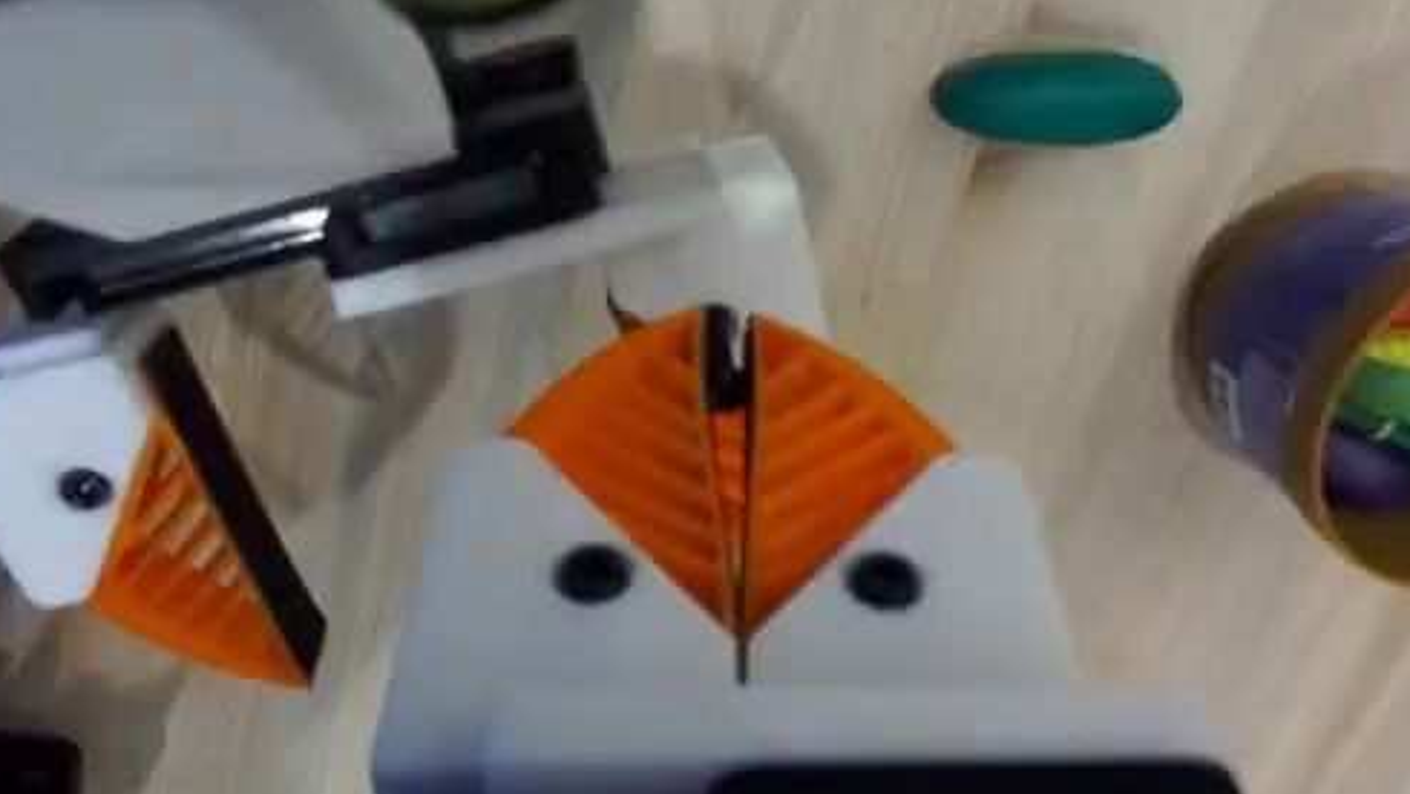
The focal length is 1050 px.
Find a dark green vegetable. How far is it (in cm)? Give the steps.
Pixel: (1051, 93)
Endpoints: (930, 97), (1181, 97)
Size in pixels = 1181 - 930 = 251 px
Physical size ≈ 8.9 cm
Depth = focal length × physical size / size in pixels = 1050 × 8.9 / 251 = 37.2 cm
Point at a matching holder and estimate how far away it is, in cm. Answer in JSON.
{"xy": [1276, 352], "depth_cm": 37.8}
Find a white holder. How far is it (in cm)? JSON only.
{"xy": [706, 211], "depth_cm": 19.3}
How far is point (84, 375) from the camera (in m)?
0.200
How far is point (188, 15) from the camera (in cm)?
10.7
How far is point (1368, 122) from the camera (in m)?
0.426
